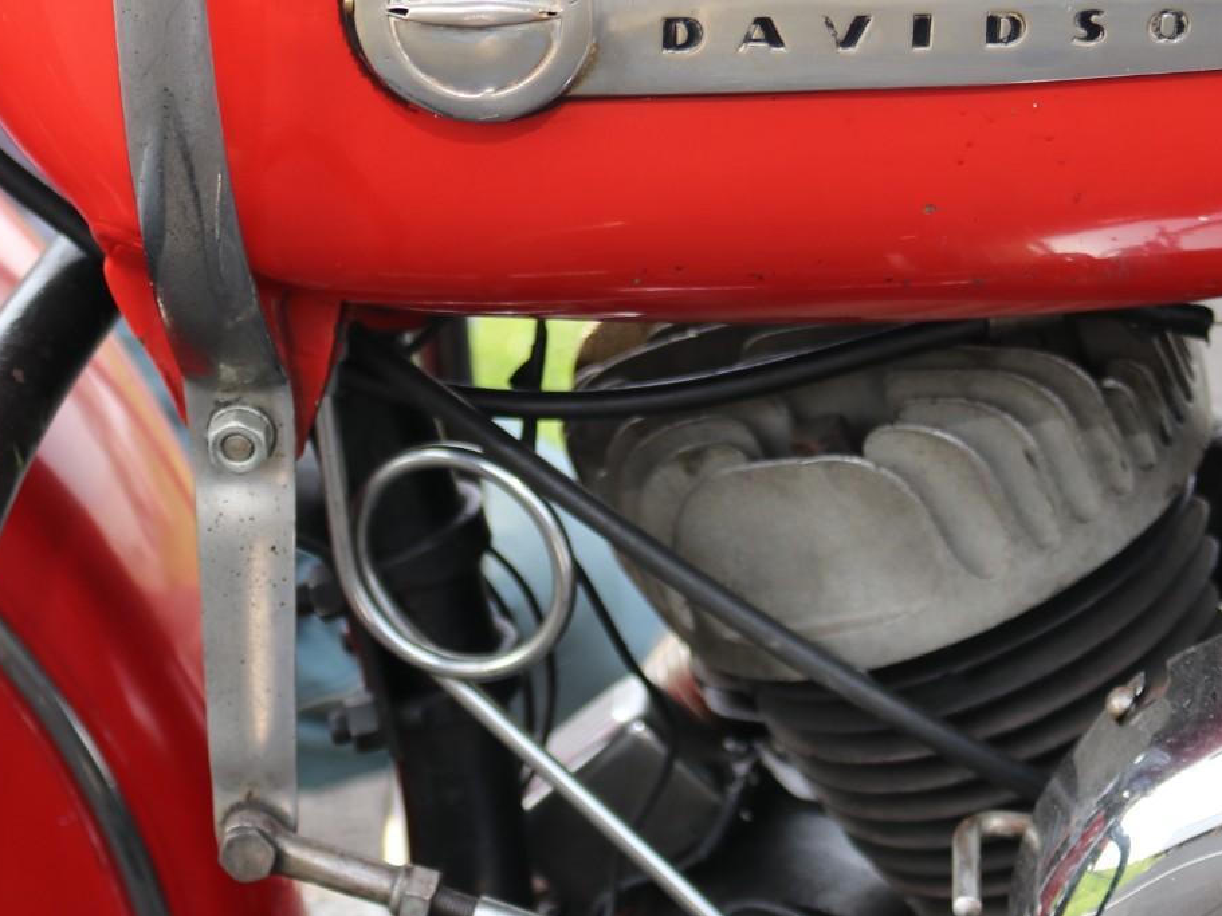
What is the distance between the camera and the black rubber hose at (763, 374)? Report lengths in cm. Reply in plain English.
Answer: The black rubber hose at (763, 374) sits about 88.0 cm away.
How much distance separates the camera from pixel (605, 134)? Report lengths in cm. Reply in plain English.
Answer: Depth: 78.3 cm.
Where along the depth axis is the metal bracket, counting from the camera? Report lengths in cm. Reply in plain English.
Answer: Looks like 78.3 cm.
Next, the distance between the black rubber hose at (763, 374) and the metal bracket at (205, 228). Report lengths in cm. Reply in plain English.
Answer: They're about 16.5 cm apart.
